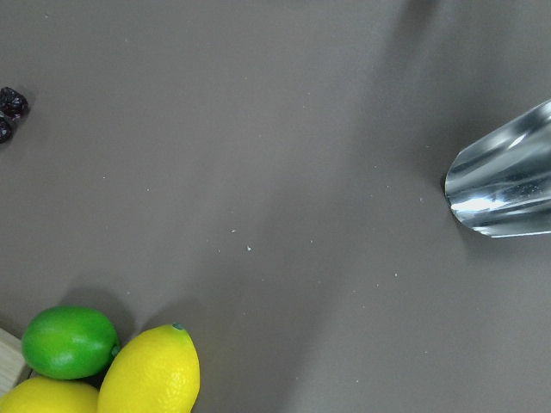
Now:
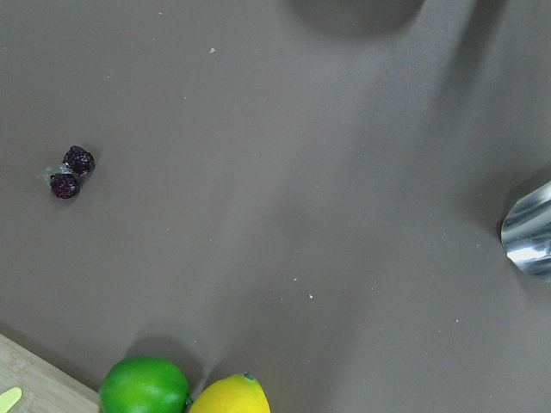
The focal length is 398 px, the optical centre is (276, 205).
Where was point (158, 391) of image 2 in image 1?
[82, 340]
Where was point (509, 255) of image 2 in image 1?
[452, 207]
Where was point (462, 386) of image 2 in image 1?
[398, 341]
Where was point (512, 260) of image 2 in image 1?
[455, 212]
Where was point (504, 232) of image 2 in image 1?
[448, 184]
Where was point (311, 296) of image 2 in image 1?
[249, 248]
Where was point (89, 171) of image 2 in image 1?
[22, 115]
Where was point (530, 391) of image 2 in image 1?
[466, 347]
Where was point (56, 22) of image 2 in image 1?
out of view
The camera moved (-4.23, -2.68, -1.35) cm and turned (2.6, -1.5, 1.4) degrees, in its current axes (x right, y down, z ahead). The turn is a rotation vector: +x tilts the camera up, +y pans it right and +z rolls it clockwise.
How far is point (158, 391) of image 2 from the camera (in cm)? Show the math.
Match in image 1: (82, 340)
Lens distortion: small
Without the rotation = (82, 340) rotated by (-2.6, 1.5, -1.4) degrees = (95, 363)
Disparity in x = 95 − 158 = -63 px
Pixels from centre = 95 − 276 = -181 px
Depth = (focal length × move right − pixels from centre × move ahead) ÷ disparity = (398 × (-4.23) − (-181) × (-1.35)) ÷ (-63) = (-1683.54 − 244.35) ÷ (-63) = -1927.89 ÷ (-63) = 30.6 cm
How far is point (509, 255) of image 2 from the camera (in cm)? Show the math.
Match in image 1: (452, 207)
Lens distortion: small
Without the rotation = (452, 207) rotated by (-2.6, 1.5, -1.4) degrees = (465, 221)
Disparity in x = 465 − 509 = -44 px
Pixels from centre = 465 − 276 = 189 px
Depth = (focal length × move right − pixels from centre × move ahead) ÷ disparity = (398 × (-4.23) − 189 × (-1.35)) ÷ (-44) = (-1683.54 − (-255.15)) ÷ (-44) = -1428.39 ÷ (-44) = 32.5 cm
